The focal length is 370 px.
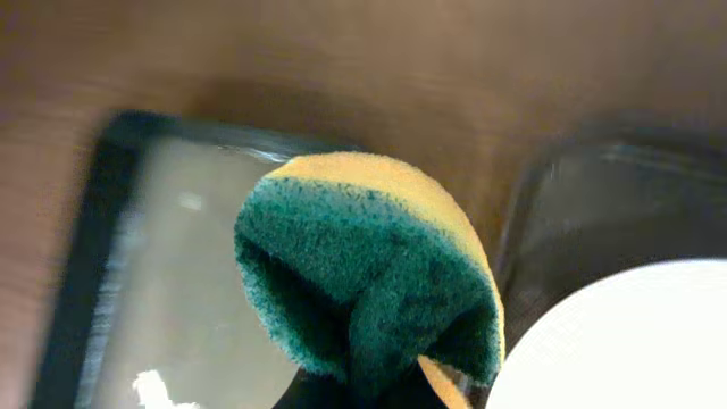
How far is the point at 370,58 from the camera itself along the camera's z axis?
0.225 metres

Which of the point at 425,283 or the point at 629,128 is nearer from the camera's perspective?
the point at 425,283

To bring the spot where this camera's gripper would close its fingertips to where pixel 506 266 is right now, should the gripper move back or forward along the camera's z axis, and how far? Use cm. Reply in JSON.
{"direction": "forward", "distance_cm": 9.9}

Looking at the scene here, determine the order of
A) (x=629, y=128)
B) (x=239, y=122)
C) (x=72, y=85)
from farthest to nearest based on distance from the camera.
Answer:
(x=72, y=85), (x=239, y=122), (x=629, y=128)

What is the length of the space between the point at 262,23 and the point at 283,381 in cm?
22.9

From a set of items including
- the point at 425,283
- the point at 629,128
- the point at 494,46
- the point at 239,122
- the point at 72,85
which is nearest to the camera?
the point at 425,283

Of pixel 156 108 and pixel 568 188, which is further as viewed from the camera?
pixel 156 108

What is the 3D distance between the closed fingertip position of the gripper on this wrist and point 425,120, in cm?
14.8

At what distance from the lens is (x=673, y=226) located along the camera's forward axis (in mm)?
176

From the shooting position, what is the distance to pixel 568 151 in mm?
191

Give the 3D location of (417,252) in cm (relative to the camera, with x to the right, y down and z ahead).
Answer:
(0.9, 0.8, 6.3)

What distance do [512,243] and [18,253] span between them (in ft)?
1.166

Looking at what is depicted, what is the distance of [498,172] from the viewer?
200mm

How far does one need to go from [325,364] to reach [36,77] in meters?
0.367

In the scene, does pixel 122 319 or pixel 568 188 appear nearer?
pixel 568 188

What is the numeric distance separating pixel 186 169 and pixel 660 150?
272mm

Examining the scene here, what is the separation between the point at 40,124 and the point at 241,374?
10.01 inches

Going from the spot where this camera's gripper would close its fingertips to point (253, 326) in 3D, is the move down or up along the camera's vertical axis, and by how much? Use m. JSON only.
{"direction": "down", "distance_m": 0.040}

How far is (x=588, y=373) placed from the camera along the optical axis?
0.176 m

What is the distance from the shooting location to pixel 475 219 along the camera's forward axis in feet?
0.659

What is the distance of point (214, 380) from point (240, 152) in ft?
0.470

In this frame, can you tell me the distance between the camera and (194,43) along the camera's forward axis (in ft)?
0.848

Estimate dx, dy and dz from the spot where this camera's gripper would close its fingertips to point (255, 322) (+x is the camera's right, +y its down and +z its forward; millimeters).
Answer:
(-66, 37, 129)

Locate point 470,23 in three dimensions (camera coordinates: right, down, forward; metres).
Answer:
(0.061, -0.105, 0.212)

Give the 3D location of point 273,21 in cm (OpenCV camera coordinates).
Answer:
(-6.1, -12.3, 24.4)

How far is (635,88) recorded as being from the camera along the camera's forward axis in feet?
0.615

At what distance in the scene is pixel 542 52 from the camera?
0.658 feet
